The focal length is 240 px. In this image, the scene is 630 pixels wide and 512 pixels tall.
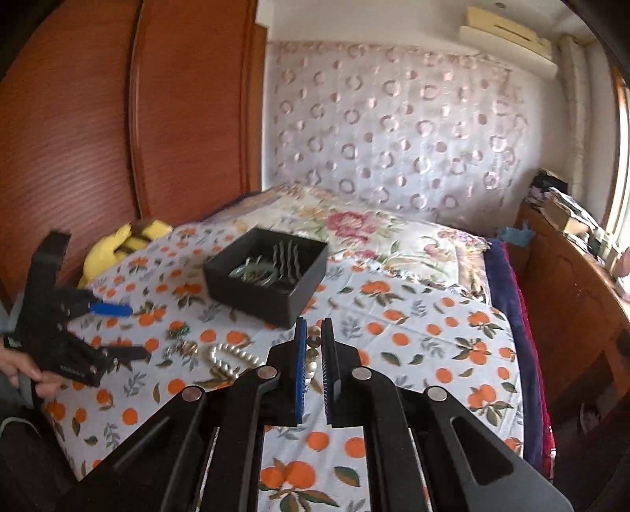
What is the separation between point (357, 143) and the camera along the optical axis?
1887mm

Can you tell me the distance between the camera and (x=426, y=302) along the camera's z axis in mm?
330

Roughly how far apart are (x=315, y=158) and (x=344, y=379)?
7.473 ft

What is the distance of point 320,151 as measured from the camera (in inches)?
80.87

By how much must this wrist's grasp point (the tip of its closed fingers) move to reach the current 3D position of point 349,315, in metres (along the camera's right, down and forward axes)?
(0.045, 0.027, 0.177)

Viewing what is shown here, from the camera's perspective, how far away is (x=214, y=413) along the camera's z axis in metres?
0.064

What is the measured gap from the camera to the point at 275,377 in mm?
76

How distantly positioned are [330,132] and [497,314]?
206.3cm

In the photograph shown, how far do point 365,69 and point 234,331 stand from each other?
2.180 meters

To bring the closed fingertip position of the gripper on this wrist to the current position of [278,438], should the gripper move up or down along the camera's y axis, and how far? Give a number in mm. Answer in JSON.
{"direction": "down", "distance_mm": 113}

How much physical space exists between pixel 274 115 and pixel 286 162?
0.509 metres

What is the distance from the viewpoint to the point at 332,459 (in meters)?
0.156

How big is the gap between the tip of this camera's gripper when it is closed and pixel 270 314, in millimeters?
156

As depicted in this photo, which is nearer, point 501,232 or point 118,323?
point 118,323

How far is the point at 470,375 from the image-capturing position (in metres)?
0.219

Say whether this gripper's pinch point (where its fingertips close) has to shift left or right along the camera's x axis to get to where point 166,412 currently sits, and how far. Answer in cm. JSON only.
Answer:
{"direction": "left", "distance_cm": 4.6}

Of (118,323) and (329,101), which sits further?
(329,101)

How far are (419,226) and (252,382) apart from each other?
1.325 m

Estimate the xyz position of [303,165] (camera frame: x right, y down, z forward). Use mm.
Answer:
(-100, -958, 2184)

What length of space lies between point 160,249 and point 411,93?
2041mm

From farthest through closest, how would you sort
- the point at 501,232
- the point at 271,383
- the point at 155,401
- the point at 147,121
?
the point at 501,232, the point at 147,121, the point at 155,401, the point at 271,383

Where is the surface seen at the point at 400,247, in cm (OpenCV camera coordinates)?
(38.6, -8.0, 103.2)

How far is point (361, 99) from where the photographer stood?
65.62 inches

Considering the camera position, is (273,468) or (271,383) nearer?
(271,383)

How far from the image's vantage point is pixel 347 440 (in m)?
0.171

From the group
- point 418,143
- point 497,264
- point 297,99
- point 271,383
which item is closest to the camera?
point 271,383

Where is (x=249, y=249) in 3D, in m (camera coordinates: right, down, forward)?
(-0.102, -0.026, 0.375)
